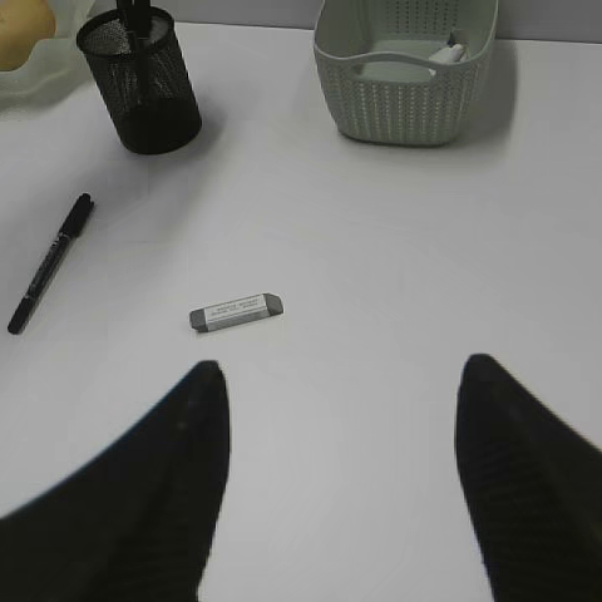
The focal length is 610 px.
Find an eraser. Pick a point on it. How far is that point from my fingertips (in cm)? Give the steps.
Where the fingertips would meet: pixel (345, 407), depth ≈ 12.1 cm
Eraser: pixel (237, 312), depth ≈ 43.1 cm
Forward = object depth − fingertip depth = 43.1 − 12.1 = 31.0 cm
Right of the fingertips ≈ -7.9 cm
Down from the fingertips ≈ -0.1 cm
Distance = √(forward² + right² + down²) = √(31.0² + (-7.9)² + (-0.1)²) = 32.0 cm
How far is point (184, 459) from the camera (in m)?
0.092
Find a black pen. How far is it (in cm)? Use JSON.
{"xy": [49, 264], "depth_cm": 47.9}
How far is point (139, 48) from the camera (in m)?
0.531
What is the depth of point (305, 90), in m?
0.614
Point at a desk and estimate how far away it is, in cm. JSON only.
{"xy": [600, 251], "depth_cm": 45.7}
